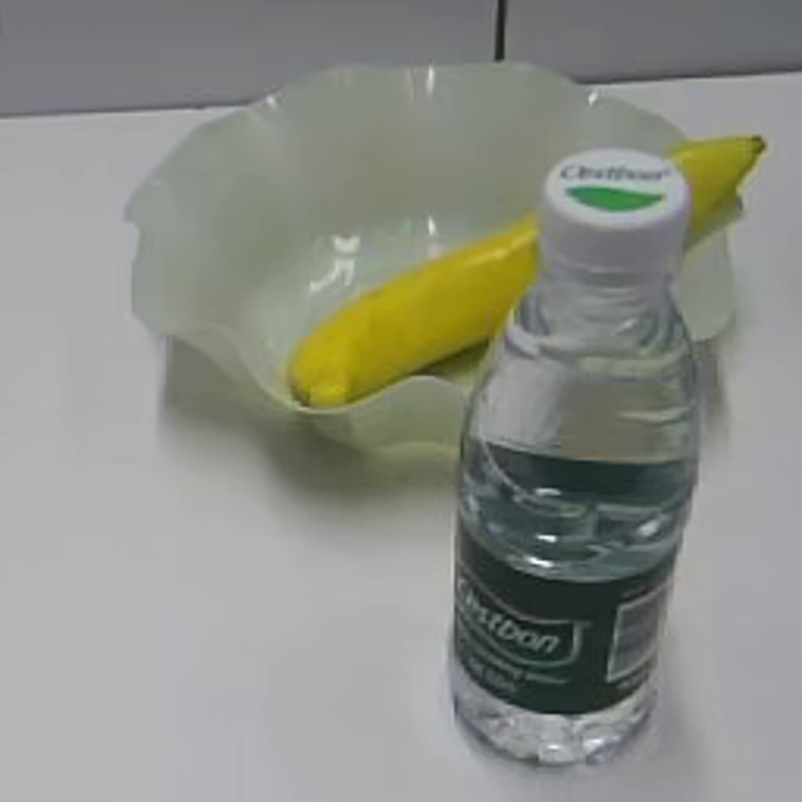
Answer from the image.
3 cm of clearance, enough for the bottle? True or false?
false

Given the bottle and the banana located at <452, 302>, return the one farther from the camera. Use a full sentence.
Of the bottle and the banana located at <452, 302>, the more distant from the viewpoint is the banana.

